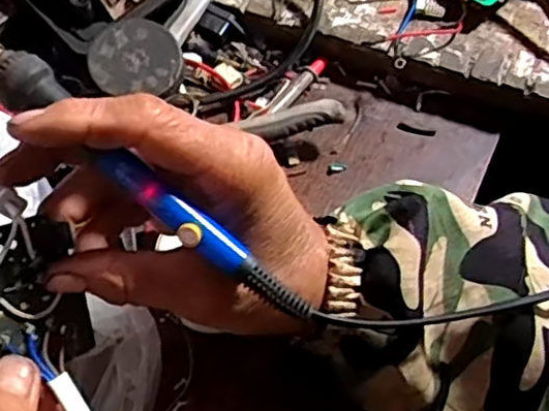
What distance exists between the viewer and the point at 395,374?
0.290 m

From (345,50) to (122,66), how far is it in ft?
0.503

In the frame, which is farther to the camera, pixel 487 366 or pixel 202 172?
pixel 487 366

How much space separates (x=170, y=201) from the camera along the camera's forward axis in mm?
252

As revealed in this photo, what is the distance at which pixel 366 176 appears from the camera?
430mm

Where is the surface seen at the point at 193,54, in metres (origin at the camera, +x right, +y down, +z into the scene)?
(-0.057, -0.107, 0.471)

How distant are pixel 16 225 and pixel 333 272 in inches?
5.11

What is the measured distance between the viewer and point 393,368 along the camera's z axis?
0.947ft

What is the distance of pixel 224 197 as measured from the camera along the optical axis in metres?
0.257

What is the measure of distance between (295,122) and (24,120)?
208mm

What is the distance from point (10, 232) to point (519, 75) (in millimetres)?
329

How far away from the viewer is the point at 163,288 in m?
0.265

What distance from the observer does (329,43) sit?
46.6 cm

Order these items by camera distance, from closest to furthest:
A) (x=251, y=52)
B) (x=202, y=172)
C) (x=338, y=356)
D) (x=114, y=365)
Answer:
(x=202, y=172) → (x=338, y=356) → (x=114, y=365) → (x=251, y=52)

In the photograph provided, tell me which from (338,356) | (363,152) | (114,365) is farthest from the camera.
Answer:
(363,152)

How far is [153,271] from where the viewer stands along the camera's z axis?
0.264 m

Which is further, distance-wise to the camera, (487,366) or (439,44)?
(439,44)

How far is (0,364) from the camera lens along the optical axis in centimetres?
25.7

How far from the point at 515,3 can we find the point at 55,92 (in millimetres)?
350

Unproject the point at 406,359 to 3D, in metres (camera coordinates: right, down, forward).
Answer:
(0.058, 0.067, 0.288)

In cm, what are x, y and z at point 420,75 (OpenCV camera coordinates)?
(10.1, -8.9, 45.1)

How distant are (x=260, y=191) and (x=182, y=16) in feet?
0.772

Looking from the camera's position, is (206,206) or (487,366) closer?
(206,206)
